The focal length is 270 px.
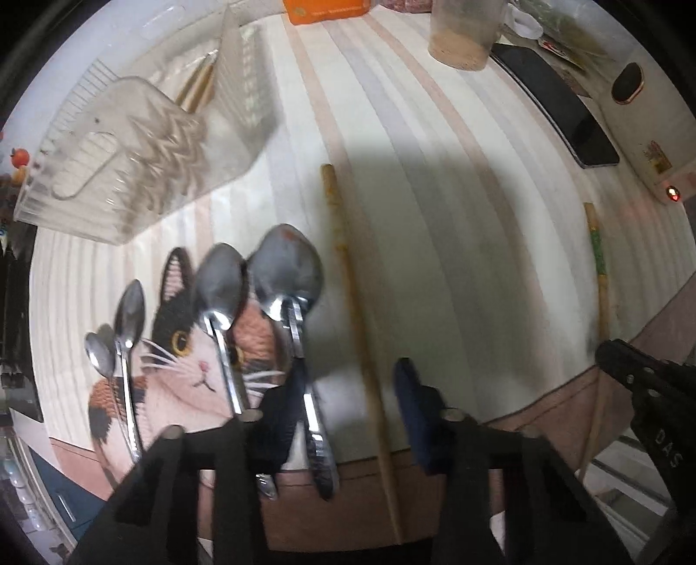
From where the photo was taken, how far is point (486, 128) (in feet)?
0.47

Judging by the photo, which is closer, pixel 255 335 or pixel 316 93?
pixel 255 335

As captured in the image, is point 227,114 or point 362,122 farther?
point 362,122

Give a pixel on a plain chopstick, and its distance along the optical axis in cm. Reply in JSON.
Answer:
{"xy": [352, 299], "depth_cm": 13.6}

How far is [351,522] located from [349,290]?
0.14 meters

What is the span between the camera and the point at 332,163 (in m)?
0.15

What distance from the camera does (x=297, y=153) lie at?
0.15 m

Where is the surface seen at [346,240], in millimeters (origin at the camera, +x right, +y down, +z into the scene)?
(-1, -28, 141)

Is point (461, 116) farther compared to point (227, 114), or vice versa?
point (461, 116)

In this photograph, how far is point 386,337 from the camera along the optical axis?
0.13 metres

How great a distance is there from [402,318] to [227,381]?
103mm

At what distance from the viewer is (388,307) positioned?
0.440 feet

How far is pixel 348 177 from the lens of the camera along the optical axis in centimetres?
14.6

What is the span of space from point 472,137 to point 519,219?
64mm

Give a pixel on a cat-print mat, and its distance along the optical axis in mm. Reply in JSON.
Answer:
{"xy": [187, 347], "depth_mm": 143}

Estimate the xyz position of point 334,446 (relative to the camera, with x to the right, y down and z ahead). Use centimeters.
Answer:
(-0.8, 8.2, 12.6)

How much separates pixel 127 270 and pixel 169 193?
0.08 metres

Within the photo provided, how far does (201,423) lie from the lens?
5.33 inches

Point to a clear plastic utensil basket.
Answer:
(144, 144)

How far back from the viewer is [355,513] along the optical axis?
0.387 ft
